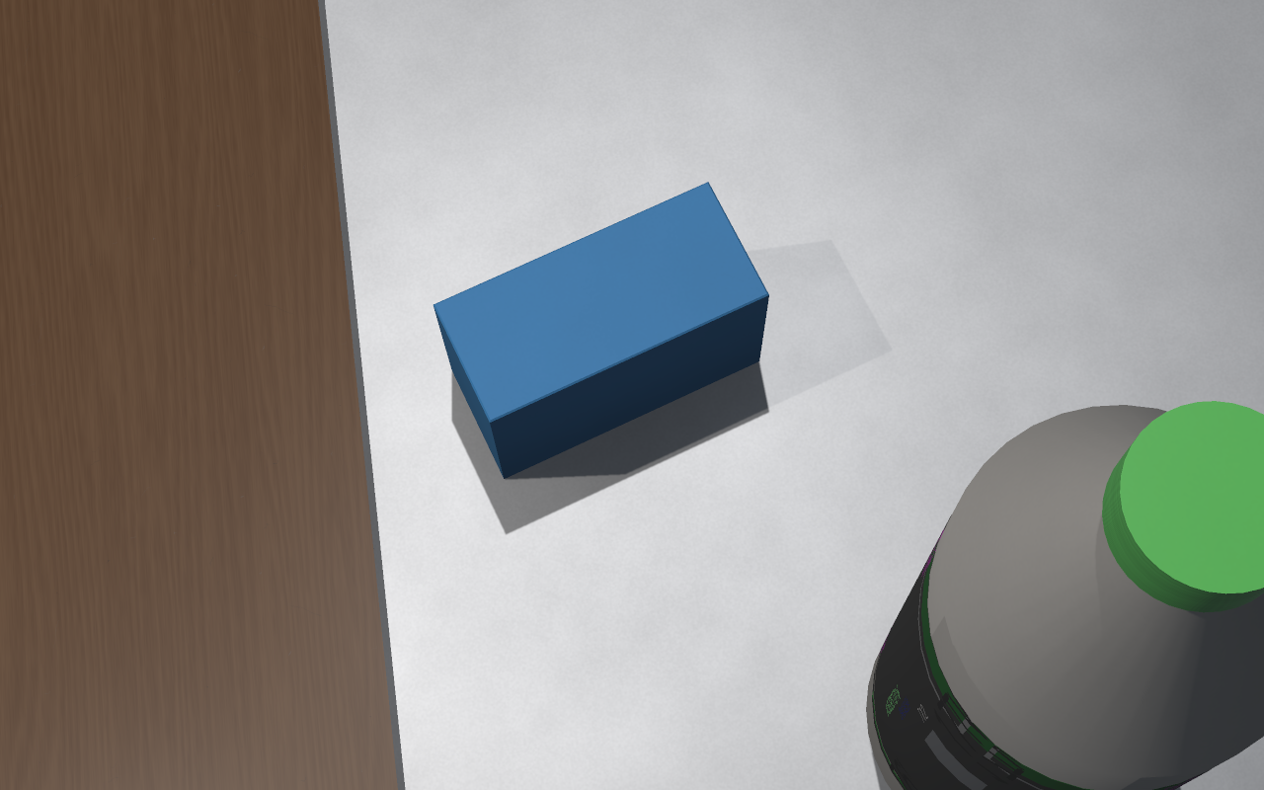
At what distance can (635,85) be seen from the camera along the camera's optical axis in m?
0.549

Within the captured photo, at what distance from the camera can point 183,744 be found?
3.638ft

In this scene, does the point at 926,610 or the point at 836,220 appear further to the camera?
the point at 836,220

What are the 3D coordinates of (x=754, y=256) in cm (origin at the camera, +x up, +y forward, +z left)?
(3.6, 53.3, -3.2)

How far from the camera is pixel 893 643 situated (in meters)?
0.444

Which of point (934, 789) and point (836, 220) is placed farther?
point (836, 220)

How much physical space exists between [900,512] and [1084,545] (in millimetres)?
179

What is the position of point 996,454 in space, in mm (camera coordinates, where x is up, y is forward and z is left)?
(-11, 372, -66)

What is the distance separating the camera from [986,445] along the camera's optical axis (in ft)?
1.694

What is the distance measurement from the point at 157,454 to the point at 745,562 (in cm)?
71.7

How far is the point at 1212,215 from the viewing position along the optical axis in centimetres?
53.5

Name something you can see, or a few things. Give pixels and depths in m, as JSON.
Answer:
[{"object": "block", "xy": [605, 329], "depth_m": 0.476}]

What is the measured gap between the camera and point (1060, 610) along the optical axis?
0.339 meters

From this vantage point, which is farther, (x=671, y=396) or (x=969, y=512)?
(x=671, y=396)

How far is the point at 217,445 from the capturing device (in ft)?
3.811

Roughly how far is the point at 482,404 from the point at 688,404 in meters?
0.070

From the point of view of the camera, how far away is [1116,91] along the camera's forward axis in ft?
1.794

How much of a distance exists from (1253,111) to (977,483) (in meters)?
0.223
